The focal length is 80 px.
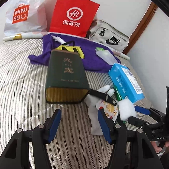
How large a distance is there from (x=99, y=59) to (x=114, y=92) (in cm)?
17.2

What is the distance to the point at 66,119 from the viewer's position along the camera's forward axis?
0.151m

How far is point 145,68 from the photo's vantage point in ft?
1.807

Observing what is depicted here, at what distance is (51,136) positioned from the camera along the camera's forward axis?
0.210ft

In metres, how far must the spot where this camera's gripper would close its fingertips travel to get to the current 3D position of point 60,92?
0.044

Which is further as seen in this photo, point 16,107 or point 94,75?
point 94,75

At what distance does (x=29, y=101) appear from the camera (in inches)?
5.38

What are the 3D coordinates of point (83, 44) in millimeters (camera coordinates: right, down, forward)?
(0, -206, 380)

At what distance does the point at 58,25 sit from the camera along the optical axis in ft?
1.106

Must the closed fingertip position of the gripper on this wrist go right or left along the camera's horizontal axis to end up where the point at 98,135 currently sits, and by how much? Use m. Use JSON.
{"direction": "right", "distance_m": 0.042}

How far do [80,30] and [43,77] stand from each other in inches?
14.79

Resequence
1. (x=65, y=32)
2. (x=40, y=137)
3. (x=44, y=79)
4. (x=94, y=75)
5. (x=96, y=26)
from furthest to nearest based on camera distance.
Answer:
1. (x=96, y=26)
2. (x=65, y=32)
3. (x=94, y=75)
4. (x=44, y=79)
5. (x=40, y=137)

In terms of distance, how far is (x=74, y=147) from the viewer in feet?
0.391

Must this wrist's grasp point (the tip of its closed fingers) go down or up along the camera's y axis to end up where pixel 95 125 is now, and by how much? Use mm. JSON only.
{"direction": "down", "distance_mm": 47}

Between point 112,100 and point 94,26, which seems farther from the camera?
point 94,26

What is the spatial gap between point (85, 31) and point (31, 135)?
0.521m

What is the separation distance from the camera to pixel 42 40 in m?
0.302

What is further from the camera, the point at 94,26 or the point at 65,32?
the point at 94,26

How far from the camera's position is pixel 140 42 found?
560 mm

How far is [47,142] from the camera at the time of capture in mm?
55

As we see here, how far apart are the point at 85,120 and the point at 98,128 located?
3.5cm

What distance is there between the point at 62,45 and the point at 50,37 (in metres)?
0.073

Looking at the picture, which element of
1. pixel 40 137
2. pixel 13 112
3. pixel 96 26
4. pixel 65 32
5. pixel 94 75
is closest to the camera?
pixel 40 137

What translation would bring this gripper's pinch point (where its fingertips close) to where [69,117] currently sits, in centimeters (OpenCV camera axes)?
(-2.4, 2.6, 2.7)

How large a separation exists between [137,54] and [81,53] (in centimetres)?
65.7

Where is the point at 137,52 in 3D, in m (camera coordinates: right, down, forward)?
(0.522, -0.319, 0.606)

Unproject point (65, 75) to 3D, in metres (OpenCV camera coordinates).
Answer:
(-0.032, -0.015, 0.135)
